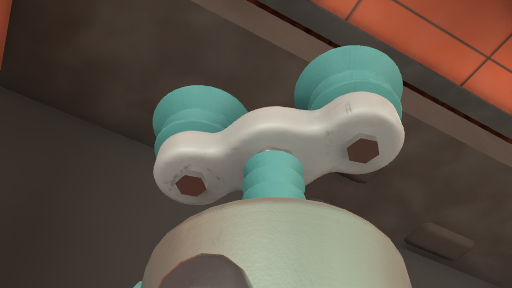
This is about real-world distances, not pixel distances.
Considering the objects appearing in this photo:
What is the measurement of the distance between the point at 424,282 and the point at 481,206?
4.09 inches

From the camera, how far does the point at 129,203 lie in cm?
34.2

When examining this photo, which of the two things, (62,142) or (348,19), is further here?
(348,19)

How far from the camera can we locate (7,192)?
29.7cm

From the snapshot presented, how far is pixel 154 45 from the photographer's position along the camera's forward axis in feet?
1.099

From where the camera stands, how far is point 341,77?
0.379 feet

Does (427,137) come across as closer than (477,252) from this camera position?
Yes

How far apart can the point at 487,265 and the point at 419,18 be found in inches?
12.13

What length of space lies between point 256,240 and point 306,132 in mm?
50

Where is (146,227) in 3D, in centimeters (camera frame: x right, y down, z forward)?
(-8.8, 6.7, 33.4)

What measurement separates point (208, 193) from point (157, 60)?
0.246 metres

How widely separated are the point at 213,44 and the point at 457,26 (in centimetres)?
26.6

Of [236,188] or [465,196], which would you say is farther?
[465,196]

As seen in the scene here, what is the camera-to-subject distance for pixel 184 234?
69 mm

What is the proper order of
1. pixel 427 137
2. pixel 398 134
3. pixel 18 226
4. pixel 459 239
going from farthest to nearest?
pixel 459 239 > pixel 427 137 > pixel 18 226 > pixel 398 134

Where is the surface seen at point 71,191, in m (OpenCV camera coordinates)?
(-0.143, 0.037, 0.323)

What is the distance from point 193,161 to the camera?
11.4cm

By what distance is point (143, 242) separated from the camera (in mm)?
323

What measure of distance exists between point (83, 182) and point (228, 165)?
257mm

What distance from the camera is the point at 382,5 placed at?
0.421 metres

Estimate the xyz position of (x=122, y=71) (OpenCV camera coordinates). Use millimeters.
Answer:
(-112, -61, 350)

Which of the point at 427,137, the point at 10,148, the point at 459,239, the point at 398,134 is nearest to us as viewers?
the point at 398,134

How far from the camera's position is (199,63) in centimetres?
34.4
